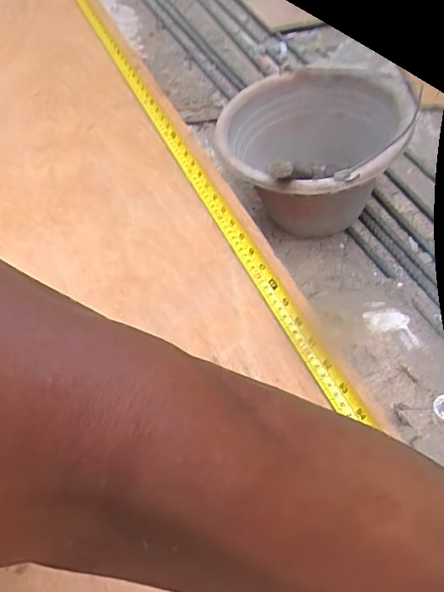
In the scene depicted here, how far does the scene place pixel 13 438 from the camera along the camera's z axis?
3.70 inches

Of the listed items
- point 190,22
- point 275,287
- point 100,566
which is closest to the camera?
point 100,566

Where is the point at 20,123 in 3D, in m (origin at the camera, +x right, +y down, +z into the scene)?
(-0.352, -0.301, 0.830)

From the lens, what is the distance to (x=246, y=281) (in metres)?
0.486

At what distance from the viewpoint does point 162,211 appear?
561 millimetres

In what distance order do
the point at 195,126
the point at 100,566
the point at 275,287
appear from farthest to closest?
the point at 195,126, the point at 275,287, the point at 100,566

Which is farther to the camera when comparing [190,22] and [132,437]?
[190,22]

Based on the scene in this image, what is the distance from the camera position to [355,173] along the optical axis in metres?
0.573

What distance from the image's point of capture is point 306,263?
70.5 centimetres

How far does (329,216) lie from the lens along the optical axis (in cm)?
70.1

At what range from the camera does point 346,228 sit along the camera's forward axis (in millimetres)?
734

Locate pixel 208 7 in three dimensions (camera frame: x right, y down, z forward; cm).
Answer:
(-3.8, -77.5, 127.6)

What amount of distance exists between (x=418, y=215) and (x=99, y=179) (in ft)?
1.632

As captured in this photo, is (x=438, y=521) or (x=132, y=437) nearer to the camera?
(x=132, y=437)

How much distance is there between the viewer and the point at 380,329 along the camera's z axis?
62.7 cm

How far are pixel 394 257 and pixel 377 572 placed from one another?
0.628 m

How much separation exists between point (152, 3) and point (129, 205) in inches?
44.22

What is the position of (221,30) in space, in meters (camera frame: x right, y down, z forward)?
(-0.001, -0.699, 1.254)

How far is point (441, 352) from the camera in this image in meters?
0.603

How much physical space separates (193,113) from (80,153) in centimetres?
38.7

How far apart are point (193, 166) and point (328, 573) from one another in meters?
0.548

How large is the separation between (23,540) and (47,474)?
0.071ft

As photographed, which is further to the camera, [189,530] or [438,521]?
[438,521]
